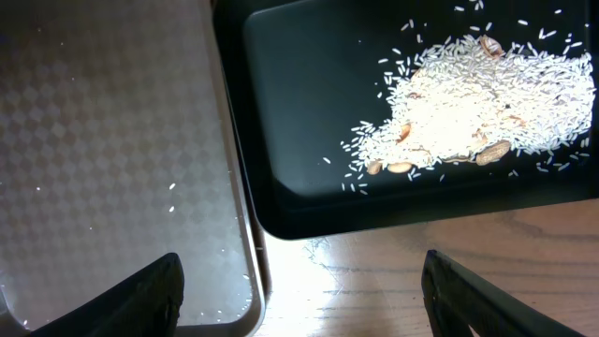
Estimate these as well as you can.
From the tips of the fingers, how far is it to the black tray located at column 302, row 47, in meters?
~0.193 meters
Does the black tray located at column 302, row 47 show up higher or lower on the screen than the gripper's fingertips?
higher
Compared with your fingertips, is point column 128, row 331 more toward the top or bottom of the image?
bottom
